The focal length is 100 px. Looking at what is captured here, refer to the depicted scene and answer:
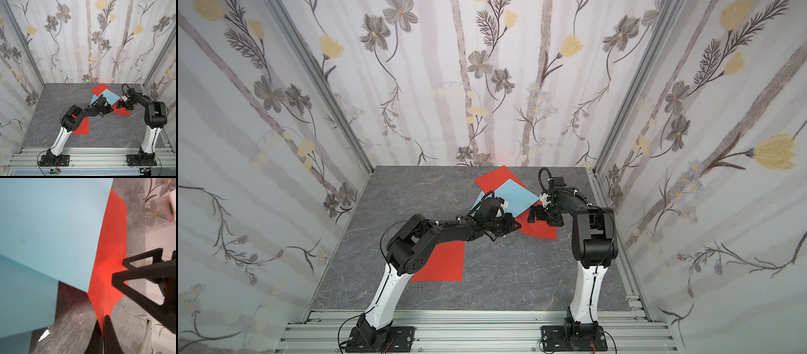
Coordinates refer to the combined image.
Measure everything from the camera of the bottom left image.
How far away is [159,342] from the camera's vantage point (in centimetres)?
49.9

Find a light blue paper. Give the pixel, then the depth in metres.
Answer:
(35,231), 0.068 metres

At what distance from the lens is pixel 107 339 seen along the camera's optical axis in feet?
0.213

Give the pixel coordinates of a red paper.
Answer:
(109, 275)

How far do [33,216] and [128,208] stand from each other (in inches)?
8.83

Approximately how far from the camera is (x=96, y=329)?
7.4cm

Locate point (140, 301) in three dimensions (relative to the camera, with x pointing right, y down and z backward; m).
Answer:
(0.055, 0.035, -0.096)

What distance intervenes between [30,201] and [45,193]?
0.50 inches

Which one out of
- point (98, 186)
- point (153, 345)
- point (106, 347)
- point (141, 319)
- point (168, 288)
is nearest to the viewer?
point (106, 347)

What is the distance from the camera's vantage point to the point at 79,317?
0.116 meters

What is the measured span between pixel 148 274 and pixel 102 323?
0.059 m

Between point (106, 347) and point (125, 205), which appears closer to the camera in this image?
point (106, 347)

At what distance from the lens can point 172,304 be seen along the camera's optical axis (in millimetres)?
80

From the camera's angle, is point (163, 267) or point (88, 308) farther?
point (88, 308)

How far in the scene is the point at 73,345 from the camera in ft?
0.363

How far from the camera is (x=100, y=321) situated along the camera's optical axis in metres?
0.083

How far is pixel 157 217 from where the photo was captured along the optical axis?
0.383 meters

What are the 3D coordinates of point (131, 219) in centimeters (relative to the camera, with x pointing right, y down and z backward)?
(11.1, -11.2, -23.6)

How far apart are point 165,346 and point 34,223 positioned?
2.501ft
